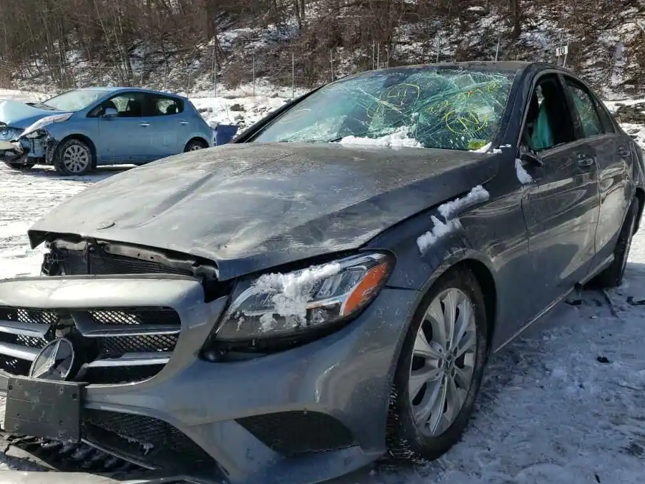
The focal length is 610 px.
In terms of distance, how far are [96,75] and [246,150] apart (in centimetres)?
3630

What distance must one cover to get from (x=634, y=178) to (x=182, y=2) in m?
38.5

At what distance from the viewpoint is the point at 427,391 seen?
2.24m

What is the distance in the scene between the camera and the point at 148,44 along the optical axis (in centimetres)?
3632

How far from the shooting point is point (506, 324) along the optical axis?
8.84ft

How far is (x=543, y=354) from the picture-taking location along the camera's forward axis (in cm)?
327

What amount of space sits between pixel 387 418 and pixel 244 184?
1064 mm

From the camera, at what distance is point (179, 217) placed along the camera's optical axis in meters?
2.14

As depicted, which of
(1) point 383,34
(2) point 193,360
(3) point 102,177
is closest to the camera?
(2) point 193,360

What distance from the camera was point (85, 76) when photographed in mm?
35974

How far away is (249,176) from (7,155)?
8.80 meters

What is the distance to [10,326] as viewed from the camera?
7.00ft

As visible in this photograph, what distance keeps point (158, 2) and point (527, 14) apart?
23392 millimetres

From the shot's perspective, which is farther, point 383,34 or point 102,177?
point 383,34

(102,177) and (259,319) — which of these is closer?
(259,319)

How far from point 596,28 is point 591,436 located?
80.1ft

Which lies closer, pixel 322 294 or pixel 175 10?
pixel 322 294

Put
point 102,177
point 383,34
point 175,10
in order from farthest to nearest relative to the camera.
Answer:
1. point 175,10
2. point 383,34
3. point 102,177

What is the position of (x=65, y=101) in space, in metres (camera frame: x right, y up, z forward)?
(-4.49, 2.46, 10.71)

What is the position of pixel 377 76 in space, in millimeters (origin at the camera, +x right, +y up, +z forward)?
(324, 983, 3670)

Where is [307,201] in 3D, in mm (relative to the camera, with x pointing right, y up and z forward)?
(-55, 147, 2219)

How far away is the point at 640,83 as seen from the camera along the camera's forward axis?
19025mm

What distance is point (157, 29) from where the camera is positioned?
36.3 meters
